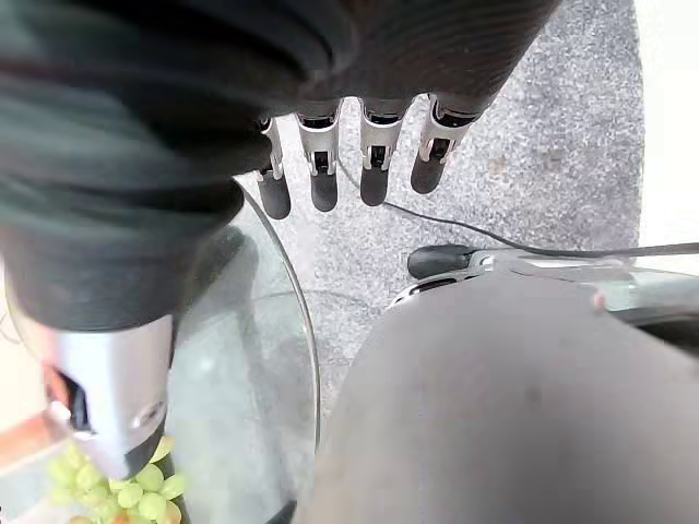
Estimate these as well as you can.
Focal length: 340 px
- From the camera, how far is the spot at column 355, row 224?
- roughly 58.8 centimetres
- From the camera, how far is the spot at column 303, row 93?
- roughly 7.3 centimetres
- From the camera, how far is the spot at column 561, row 498?
- roughly 6.5 centimetres
- From the camera, how far is the spot at column 334, row 473?
- roughly 9.0 centimetres
